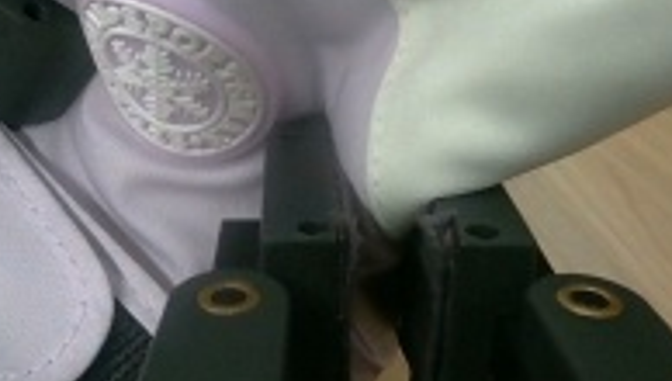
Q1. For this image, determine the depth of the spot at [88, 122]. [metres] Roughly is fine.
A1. 0.09 m

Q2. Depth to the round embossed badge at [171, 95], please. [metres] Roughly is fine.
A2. 0.09 m

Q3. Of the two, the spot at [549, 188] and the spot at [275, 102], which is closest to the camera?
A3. the spot at [275, 102]

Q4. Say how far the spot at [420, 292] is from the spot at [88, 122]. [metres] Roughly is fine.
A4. 0.05 m

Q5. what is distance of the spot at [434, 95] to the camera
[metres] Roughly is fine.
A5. 0.08 m

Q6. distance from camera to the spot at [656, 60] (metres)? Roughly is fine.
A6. 0.08 m

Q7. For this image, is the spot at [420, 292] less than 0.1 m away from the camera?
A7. yes

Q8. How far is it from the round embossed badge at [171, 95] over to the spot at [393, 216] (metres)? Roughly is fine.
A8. 0.03 m

